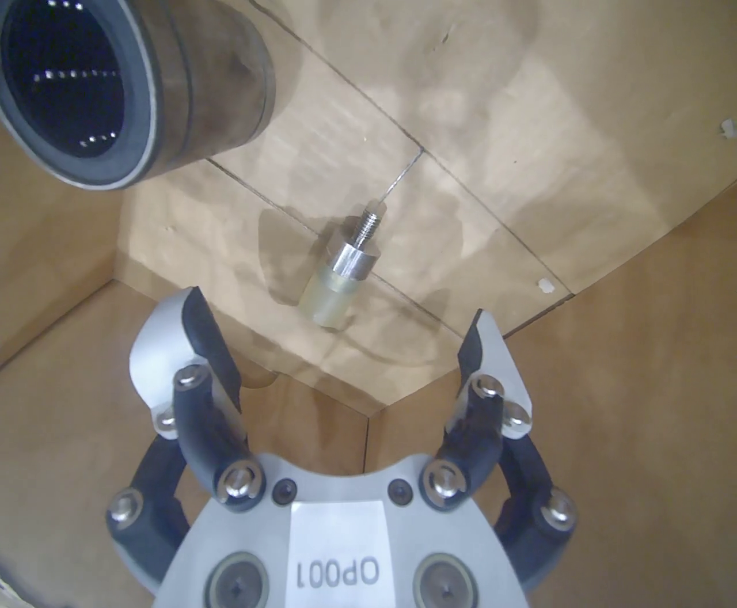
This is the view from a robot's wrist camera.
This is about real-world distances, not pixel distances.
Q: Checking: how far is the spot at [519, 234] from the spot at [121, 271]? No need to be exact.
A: Just about 24cm.
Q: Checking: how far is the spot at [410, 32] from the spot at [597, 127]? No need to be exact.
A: Just about 8cm.
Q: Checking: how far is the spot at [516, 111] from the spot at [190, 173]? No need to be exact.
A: Just about 15cm.
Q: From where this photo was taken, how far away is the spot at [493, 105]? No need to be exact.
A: It's about 10cm away.
